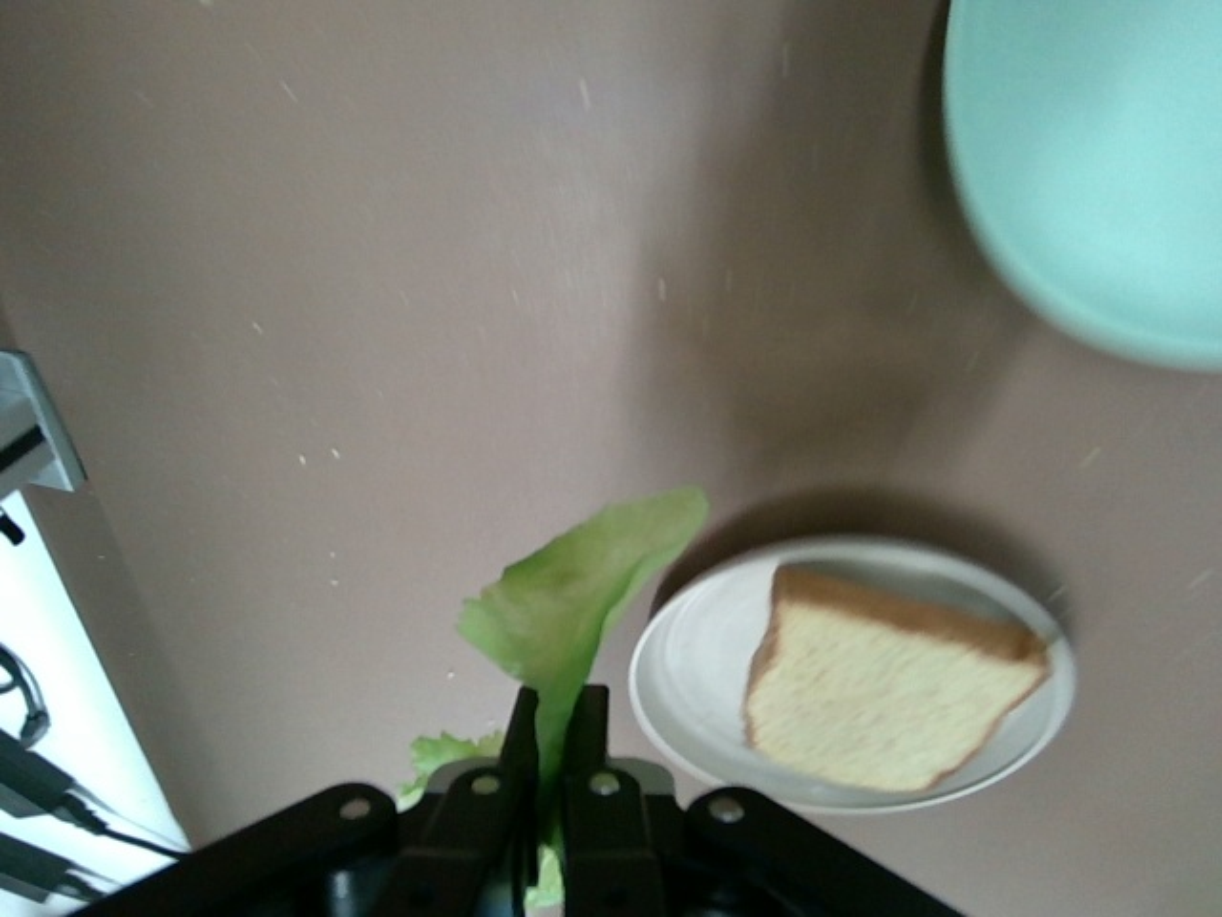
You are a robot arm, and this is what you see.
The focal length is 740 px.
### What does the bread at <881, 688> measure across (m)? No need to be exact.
0.11 m

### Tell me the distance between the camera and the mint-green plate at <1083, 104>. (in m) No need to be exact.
0.20 m

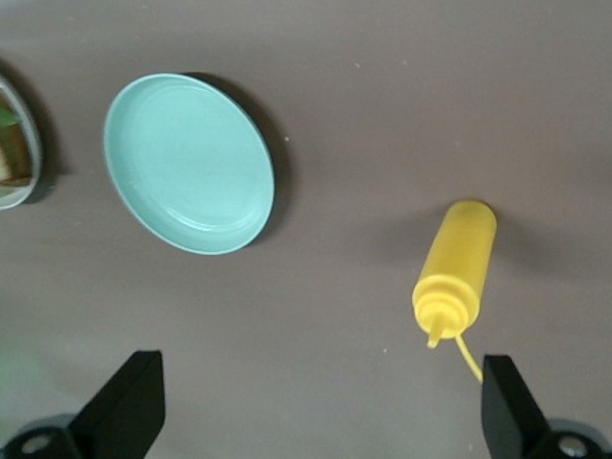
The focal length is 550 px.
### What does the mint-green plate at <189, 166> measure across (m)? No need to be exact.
0.20 m

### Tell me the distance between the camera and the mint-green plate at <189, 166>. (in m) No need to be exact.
0.58 m

